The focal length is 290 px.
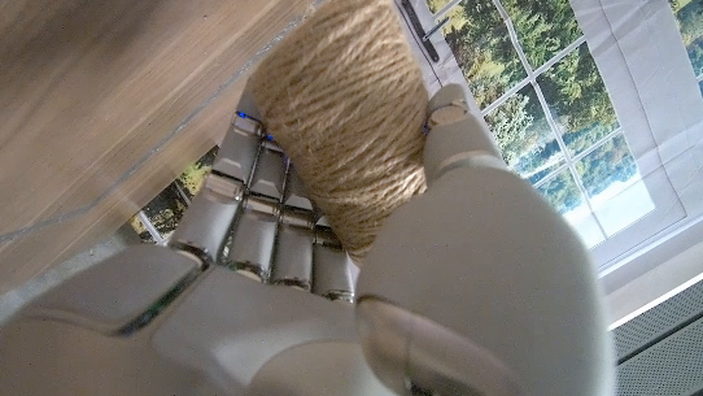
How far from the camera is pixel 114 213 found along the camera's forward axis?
471mm

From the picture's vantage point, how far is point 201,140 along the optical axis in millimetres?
487

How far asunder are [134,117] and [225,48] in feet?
0.32

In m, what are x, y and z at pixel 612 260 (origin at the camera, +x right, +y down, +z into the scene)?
(0.618, 0.140, 0.726)

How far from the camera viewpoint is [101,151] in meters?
0.25

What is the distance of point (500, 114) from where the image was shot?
2.103 ft

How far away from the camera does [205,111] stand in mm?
369

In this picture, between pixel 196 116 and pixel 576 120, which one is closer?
pixel 196 116

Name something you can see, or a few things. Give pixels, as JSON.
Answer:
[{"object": "spool", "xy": [346, 109]}]

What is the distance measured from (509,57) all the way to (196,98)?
1.958 ft

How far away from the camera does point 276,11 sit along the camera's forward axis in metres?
0.28

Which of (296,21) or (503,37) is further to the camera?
(503,37)

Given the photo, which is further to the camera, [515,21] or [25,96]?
[515,21]

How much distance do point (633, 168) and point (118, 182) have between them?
0.98 meters

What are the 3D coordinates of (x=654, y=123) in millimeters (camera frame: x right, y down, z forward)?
(640, -142, 672)

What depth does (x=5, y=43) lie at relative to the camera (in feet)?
0.37

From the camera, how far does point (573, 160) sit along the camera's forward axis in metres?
0.68

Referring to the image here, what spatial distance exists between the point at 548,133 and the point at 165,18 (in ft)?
2.36
